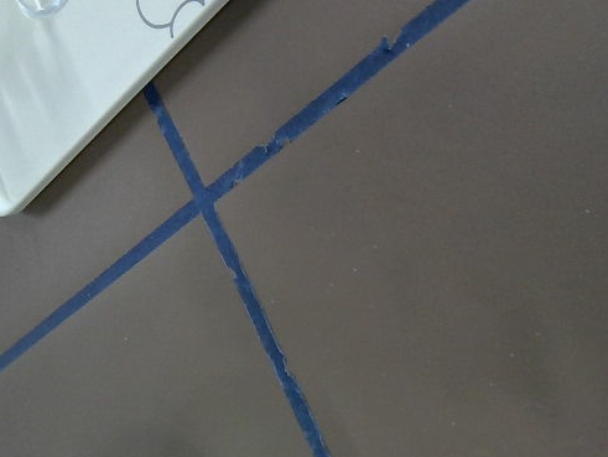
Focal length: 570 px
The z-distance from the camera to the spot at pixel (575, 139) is 0.224 m.
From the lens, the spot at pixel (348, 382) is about 0.276 m away.
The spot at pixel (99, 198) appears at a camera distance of 0.365 m.
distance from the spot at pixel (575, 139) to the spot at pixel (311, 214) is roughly 0.123 m
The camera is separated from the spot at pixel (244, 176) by 0.306 m.
